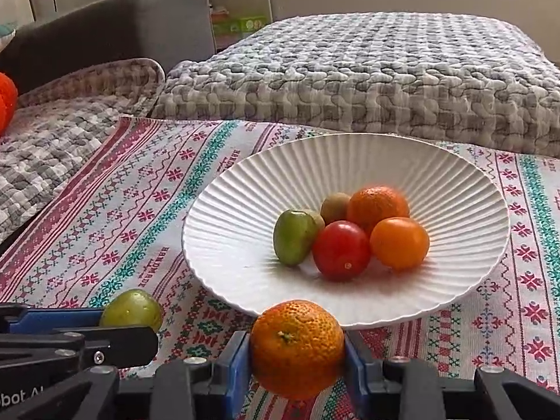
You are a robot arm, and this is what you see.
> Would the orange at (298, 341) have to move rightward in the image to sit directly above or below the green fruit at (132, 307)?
No
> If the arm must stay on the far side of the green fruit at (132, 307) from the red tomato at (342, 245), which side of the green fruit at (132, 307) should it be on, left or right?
Left
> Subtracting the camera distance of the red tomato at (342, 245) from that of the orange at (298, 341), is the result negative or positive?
Negative
